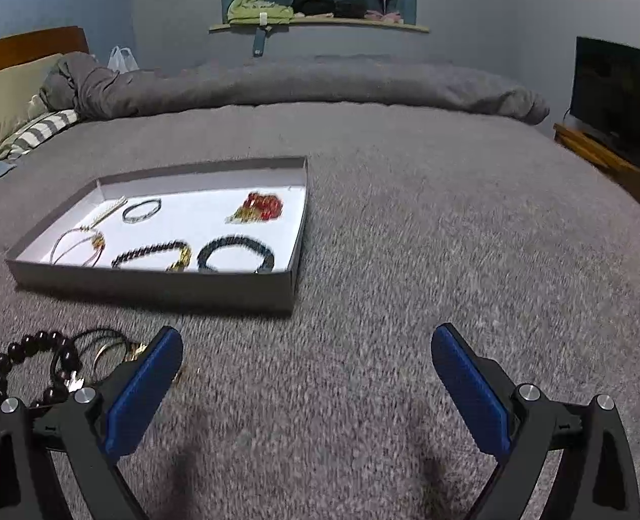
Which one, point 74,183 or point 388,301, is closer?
point 388,301

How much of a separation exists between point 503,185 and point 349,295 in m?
0.296

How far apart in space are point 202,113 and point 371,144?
506 mm

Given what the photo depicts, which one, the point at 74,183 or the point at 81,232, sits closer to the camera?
the point at 81,232

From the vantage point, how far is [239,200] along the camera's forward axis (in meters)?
0.322

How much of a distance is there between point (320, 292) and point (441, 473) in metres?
0.137

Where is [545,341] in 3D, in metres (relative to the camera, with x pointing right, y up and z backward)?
(0.147, -0.054, -0.158)

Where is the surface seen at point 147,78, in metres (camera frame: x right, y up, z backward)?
(-0.582, 0.612, -0.804)

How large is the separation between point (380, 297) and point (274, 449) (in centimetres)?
11.5

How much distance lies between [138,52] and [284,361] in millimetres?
2720

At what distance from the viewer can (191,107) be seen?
76.1cm

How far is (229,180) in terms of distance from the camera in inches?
13.30

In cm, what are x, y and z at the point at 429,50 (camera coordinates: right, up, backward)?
(83.7, 153.2, -182.5)

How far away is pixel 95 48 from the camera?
126.0 cm

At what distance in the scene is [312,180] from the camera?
1.182 feet

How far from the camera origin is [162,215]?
0.304m

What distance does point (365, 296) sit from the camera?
7.96 inches

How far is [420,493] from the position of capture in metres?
0.105

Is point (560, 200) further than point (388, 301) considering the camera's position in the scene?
Yes

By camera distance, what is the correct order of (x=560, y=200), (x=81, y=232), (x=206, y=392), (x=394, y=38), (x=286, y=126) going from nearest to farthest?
(x=206, y=392) → (x=81, y=232) → (x=560, y=200) → (x=286, y=126) → (x=394, y=38)

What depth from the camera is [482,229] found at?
26.6cm

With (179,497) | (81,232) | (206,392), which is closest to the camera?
(179,497)

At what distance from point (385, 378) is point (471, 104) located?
83.0 cm
